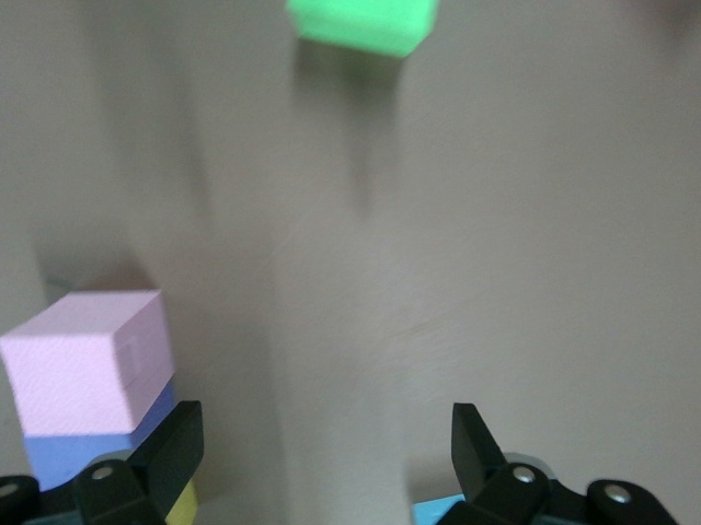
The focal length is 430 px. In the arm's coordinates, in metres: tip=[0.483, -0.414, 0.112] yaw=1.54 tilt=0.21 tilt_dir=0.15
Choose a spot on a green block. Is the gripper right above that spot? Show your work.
Green block: pixel (362, 22)
Where the gripper would land: (330, 309)
Error right in the picture ≈ 0.019 m
Error up in the picture ≈ 0.155 m
Picture right, in the arm's axes = (cos(yaw), sin(yaw)) = (cos(1.54), sin(1.54)) = (0.031, 1.000)
Picture up, in the arm's axes = (-sin(yaw), cos(yaw)) = (-1.000, 0.031)
Move = error right · picture right + error up · picture up = 0.019 · (0.031, 1.000) + 0.155 · (-1.000, 0.031) = (-0.154, 0.024) m
New position = tip + move = (0.483, -0.414) + (-0.154, 0.024) = (0.329, -0.390) m
Length of the move = √((-0.154)² + 0.024²) = 0.156 m
Lined up (within 0.02 m)? 0.156 ≥ 0.02, so no
